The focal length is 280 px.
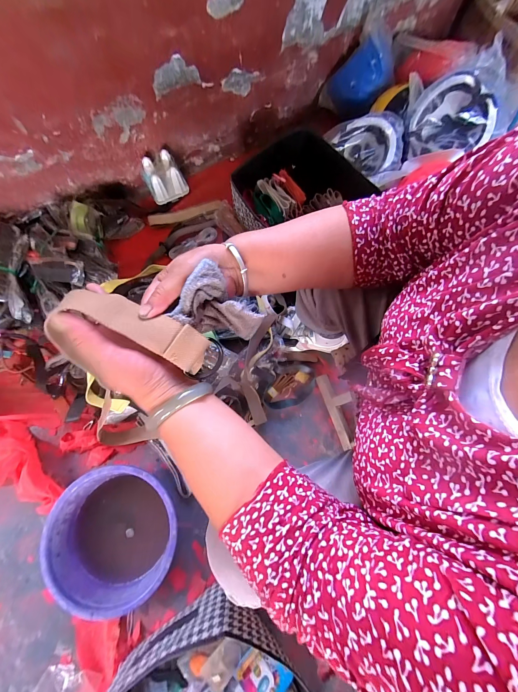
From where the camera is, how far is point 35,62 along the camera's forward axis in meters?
0.628

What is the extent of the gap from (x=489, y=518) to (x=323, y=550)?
11.5 centimetres

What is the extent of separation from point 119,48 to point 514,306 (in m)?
0.983

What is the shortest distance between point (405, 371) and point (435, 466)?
7.9 centimetres

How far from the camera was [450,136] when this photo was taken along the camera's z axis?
0.885 meters

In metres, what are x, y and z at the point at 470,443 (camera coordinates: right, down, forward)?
(0.142, 0.066, 0.186)

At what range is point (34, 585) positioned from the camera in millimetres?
691

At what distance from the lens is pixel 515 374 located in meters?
0.184

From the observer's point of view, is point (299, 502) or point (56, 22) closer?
point (299, 502)

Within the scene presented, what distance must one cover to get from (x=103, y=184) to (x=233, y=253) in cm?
90.5

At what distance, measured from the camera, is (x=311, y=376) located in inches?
32.27

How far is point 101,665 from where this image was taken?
622 millimetres

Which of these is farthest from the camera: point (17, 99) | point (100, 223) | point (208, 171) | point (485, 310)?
point (208, 171)

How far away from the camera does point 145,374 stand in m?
0.256

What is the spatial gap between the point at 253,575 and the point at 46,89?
1.057 meters

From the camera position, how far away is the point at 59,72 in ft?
2.163

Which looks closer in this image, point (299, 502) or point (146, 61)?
point (299, 502)

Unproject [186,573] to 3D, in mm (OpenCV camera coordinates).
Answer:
(-179, 558, 683)

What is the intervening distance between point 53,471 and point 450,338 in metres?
0.949

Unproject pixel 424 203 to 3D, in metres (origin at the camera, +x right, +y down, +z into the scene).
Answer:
(0.157, -0.135, 0.264)

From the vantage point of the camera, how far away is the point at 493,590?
0.141m

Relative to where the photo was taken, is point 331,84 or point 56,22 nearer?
point 56,22

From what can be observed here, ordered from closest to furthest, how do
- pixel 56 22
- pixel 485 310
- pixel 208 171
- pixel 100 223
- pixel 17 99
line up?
pixel 485 310 < pixel 56 22 < pixel 17 99 < pixel 100 223 < pixel 208 171
